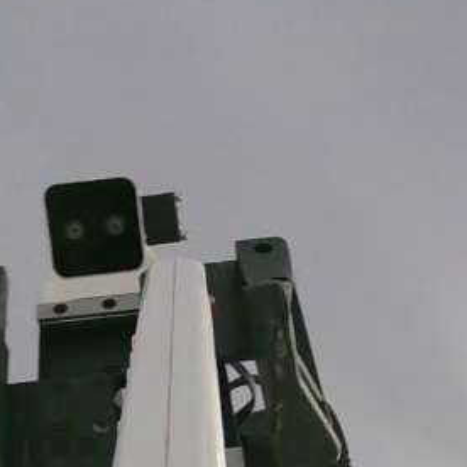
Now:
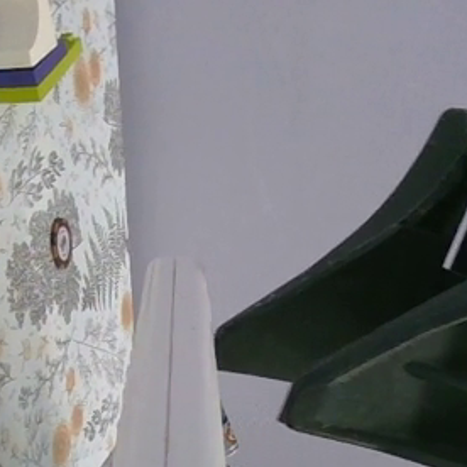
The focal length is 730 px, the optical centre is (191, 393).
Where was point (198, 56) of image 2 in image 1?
out of view
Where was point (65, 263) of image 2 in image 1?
out of view
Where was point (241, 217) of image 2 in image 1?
out of view
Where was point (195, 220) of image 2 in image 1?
out of view
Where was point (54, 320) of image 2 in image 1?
out of view
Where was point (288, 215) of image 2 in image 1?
out of view
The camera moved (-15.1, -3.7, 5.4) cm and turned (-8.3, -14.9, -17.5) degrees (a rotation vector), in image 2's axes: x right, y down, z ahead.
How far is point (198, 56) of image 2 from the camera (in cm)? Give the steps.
Same point in image 1: out of view, so can't triangulate
Estimated depth ≈ 71.2 cm
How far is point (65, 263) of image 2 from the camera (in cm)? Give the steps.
Same point in image 1: out of view, so can't triangulate
Estimated depth ≈ 58.6 cm
